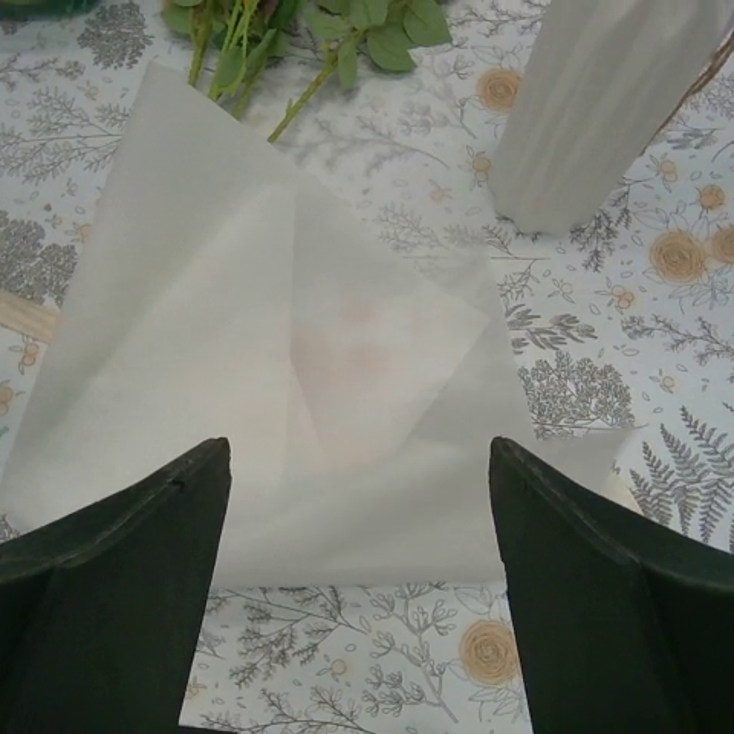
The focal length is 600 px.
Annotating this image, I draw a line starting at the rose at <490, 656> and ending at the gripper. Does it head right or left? Left.
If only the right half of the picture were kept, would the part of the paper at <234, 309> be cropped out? Yes.
